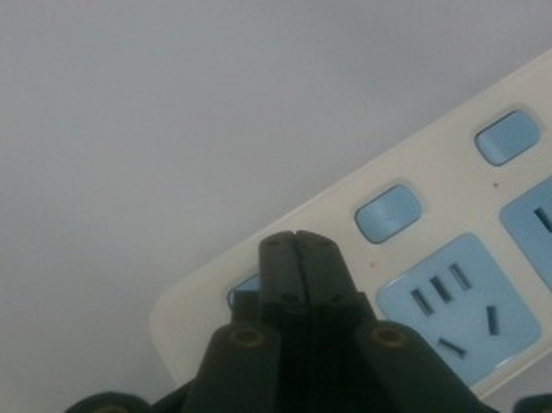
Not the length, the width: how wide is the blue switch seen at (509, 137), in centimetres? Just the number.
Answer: 1.2
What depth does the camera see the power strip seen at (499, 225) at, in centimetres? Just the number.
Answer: 12.0
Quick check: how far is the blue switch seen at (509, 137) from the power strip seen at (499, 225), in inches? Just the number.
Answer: 1.0
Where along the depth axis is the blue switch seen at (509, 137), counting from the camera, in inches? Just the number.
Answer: 4.9
